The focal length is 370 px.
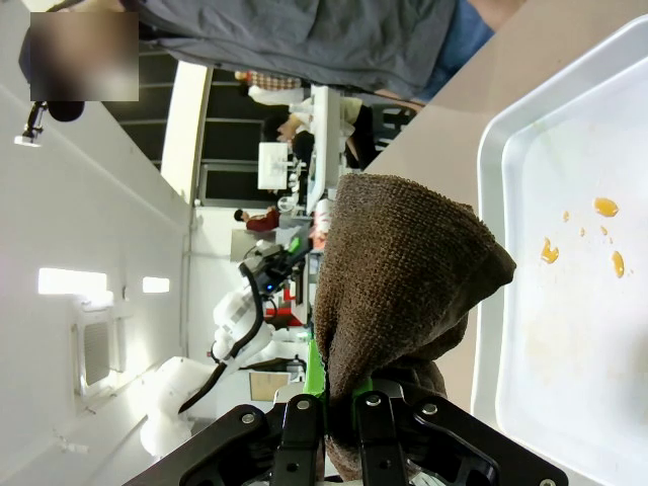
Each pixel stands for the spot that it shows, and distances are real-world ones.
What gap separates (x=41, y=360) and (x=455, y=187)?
7.832 ft

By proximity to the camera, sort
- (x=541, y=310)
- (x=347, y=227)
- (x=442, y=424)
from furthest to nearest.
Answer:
1. (x=541, y=310)
2. (x=347, y=227)
3. (x=442, y=424)

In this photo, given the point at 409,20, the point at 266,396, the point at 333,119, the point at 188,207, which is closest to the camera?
the point at 409,20

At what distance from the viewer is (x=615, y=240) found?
0.734ft

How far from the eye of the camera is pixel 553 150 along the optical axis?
296mm

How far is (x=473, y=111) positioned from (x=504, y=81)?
7.9 centimetres

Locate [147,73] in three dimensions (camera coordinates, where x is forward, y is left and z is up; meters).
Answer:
(5.042, 2.854, 2.851)

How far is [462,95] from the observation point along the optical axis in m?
0.470

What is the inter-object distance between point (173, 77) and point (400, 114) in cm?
433.1

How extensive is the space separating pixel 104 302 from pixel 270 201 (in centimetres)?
355.0

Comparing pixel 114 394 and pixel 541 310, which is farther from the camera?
pixel 114 394

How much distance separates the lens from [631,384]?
19.1 cm

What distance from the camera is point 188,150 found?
214.52 inches

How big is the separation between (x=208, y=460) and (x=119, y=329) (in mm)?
3567

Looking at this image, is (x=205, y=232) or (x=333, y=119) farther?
(x=205, y=232)

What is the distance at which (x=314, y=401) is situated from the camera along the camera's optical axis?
0.103 m

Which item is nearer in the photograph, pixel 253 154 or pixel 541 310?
pixel 541 310

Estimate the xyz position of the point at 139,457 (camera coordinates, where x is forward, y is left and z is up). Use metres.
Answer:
(2.977, 1.852, -2.078)

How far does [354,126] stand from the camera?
248.7 centimetres

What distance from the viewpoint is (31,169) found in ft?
5.452

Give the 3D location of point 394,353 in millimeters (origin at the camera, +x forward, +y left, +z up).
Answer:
(110, -22, -32)

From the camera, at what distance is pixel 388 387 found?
112 mm

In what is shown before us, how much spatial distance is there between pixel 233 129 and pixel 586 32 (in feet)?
20.407
